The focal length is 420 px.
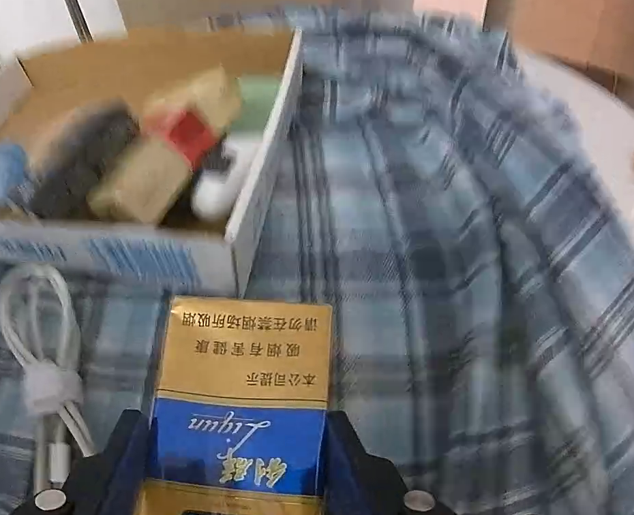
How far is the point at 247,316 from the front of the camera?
4.91 inches

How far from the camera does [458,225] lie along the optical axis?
197mm

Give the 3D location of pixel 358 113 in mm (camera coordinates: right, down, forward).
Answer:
(28, -90, 252)

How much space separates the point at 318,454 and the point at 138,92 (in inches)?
10.54

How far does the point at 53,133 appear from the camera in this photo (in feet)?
0.711

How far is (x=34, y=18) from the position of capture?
1113 mm

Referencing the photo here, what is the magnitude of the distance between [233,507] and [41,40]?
1748mm

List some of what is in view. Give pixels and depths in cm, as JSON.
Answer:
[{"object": "shallow cardboard box", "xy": [67, 246], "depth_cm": 15.3}, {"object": "blue plaid cloth", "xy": [435, 267], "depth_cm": 18.7}]

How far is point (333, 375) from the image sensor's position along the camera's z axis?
15.5 centimetres

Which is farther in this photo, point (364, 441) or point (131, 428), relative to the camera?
point (364, 441)

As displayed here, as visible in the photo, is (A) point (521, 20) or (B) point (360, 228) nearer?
(B) point (360, 228)

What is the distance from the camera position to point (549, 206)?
18.3cm

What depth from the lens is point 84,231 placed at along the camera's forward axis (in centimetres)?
14.3

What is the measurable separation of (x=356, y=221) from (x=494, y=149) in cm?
9.0

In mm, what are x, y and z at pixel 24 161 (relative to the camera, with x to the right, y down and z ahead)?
(-168, -64, 200)

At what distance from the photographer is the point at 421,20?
0.359 meters

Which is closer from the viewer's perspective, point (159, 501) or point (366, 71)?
point (159, 501)

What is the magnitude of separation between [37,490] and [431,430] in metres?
0.151
